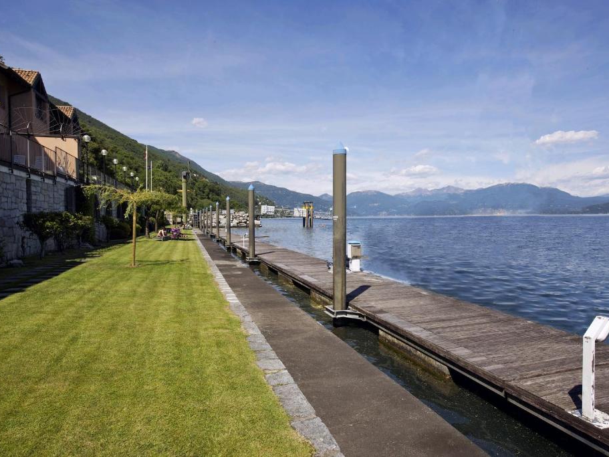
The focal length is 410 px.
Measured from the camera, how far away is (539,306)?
49.2ft

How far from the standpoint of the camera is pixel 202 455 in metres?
3.54

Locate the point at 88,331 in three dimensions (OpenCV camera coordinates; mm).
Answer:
(-3629, 1735, 7033)

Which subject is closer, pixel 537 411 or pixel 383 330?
pixel 537 411

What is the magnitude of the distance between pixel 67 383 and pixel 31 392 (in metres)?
0.36

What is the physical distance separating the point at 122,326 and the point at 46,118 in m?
25.3

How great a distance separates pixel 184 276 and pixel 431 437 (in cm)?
1128

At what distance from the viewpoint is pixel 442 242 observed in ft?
167

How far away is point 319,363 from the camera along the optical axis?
5961 mm

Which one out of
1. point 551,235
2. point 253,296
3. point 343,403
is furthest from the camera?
point 551,235

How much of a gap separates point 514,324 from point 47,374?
750 cm

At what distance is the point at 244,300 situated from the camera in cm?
1051

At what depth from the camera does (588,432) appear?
12.9ft

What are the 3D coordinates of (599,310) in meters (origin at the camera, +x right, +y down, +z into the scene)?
(10.68, 2.97, 14.62)

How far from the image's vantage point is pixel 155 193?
20.1 metres

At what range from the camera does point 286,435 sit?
12.7ft

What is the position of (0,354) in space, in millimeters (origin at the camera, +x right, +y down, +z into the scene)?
(-4207, 1742, 5817)

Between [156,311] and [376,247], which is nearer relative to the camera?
[156,311]

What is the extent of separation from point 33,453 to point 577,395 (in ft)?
18.0

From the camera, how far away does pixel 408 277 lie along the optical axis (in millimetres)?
22018

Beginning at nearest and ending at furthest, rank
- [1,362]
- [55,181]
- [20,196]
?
[1,362]
[20,196]
[55,181]

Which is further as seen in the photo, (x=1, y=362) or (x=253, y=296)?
(x=253, y=296)

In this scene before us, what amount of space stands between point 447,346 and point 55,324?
22.0ft
